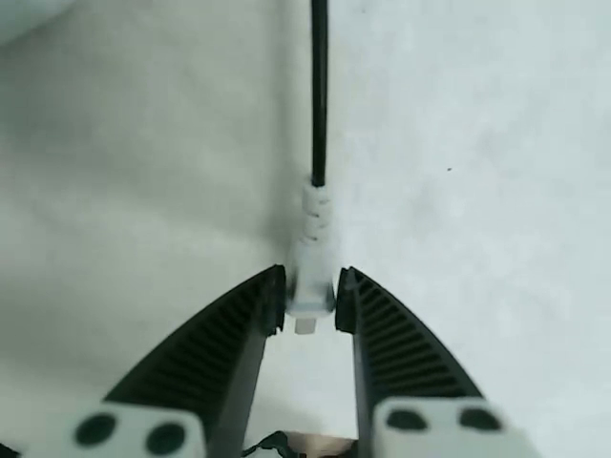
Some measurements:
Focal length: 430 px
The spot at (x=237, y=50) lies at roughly 9.7cm from the camera.
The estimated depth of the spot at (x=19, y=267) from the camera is 14.2cm.
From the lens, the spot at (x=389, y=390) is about 8.6cm away.
